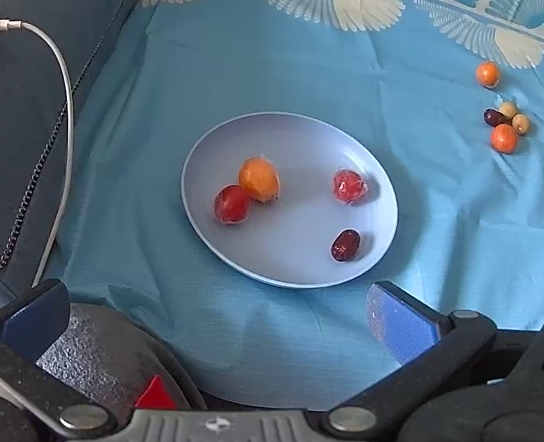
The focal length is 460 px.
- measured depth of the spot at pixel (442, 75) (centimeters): 60
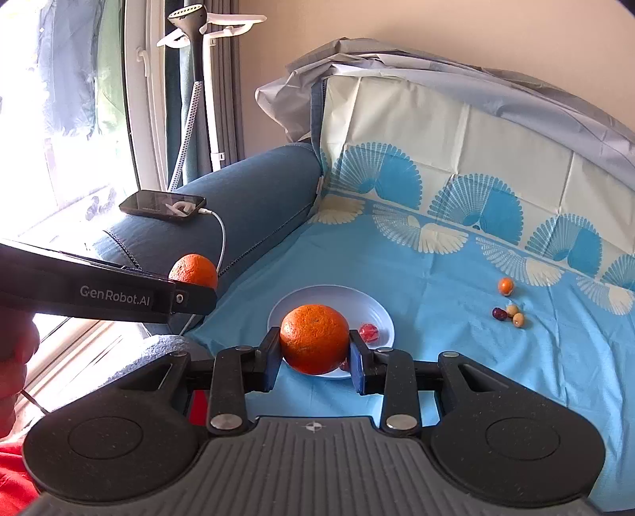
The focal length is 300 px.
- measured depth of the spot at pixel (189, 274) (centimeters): 18
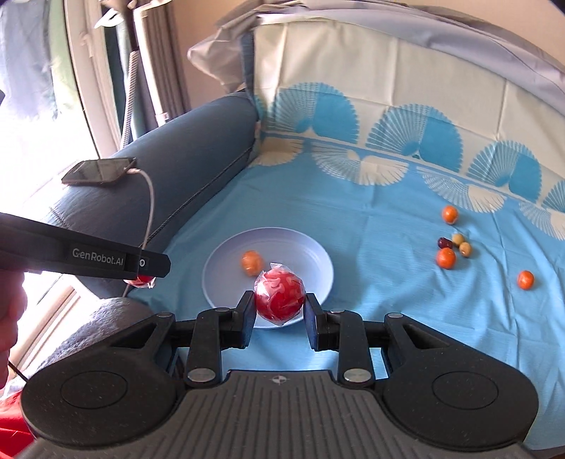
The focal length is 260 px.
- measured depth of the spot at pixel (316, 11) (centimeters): 51
